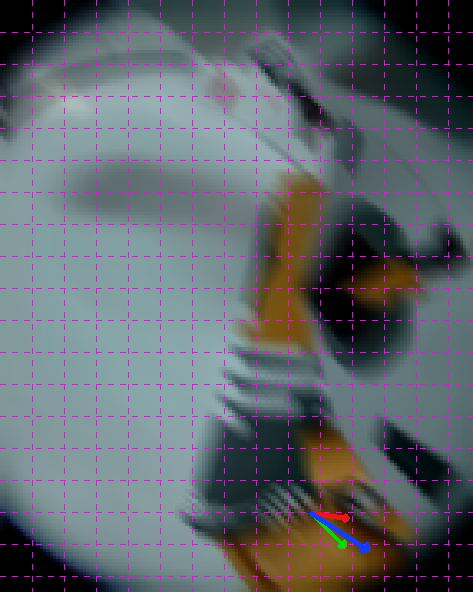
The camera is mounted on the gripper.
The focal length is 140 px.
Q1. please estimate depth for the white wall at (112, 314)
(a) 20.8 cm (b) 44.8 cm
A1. (a)

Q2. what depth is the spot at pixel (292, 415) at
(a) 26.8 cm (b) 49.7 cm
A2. (a)

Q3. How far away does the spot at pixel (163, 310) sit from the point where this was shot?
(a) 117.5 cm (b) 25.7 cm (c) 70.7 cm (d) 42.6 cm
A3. (b)

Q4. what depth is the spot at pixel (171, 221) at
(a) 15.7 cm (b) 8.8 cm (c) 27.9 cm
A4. (c)

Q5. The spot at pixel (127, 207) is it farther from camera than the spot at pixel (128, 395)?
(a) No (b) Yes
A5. (b)

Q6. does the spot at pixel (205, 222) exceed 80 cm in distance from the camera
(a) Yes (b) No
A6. (b)

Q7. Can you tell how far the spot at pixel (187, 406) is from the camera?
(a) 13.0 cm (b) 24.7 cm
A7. (b)

